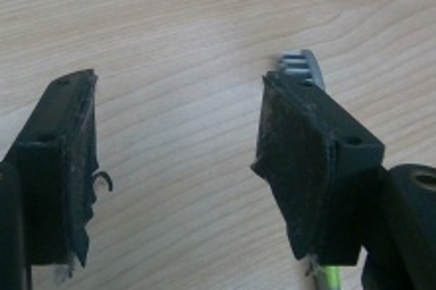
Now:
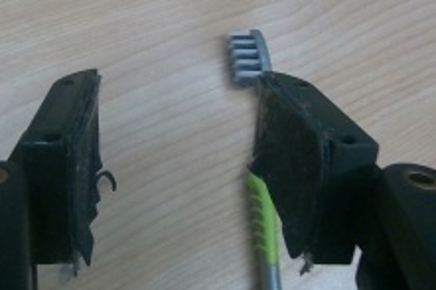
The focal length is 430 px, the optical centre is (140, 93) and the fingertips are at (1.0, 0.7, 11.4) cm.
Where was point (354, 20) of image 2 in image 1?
[402, 46]
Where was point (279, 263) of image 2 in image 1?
[338, 286]
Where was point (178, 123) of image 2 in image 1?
[230, 139]
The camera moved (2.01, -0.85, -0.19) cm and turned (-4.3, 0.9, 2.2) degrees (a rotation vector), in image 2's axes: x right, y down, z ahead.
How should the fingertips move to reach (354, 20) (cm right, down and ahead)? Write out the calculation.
In image 1: (402, 46)
Lens distortion: small
Without the rotation = (402, 46) rotated by (4.3, -0.9, -2.2) degrees = (393, 4)
Parallax in x = 393 - 354 = 39 px
Pixels from centre = 393 - 140 = 253 px
Depth = (focal length * move right - pixels from centre * move ahead) / parallax = (430 * 2.01 - 253 * (-0.19)) / 39 = (864.3 - (-48.07)) / 39 = 912.37 / 39 = 23.4 cm
Right of the camera = (x - centre x) * depth / focal length = (354 - 140) * 23.4 / 430 = 11.6 cm
Down from the camera = (y - centre y) * depth / focal length = (20 - 93) * 23.4 / 430 = -4.0 cm
Offset = (right, down, depth) - fingertips = (11.6, -4.0, 23.4) - (1.0, 0.7, 11.4) = (10.6, -4.7, 12.0) cm
Between the fingers? no
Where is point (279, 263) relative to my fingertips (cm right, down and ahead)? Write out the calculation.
In image 1: (338, 286)
Lens distortion: small
Without the rotation = (338, 286) rotated by (4.3, -0.9, -2.2) degrees = (331, 240)
Parallax in x = 331 - 279 = 52 px
Pixels from centre = 331 - 140 = 191 px
Depth = (focal length * move right - pixels from centre * move ahead) / parallax = (430 * 2.01 - 191 * (-0.19)) / 52 = (864.3 - (-36.29)) / 52 = 900.59 / 52 = 17.3 cm
Right of the camera = (x - centre x) * depth / focal length = (279 - 140) * 17.3 / 430 = 5.6 cm
Down from the camera = (y - centre y) * depth / focal length = (263 - 93) * 17.3 / 430 = 6.8 cm
Offset = (right, down, depth) - fingertips = (5.6, 6.8, 17.3) - (1.0, 0.7, 11.4) = (4.6, 6.1, 5.9) cm
Between the fingers? no
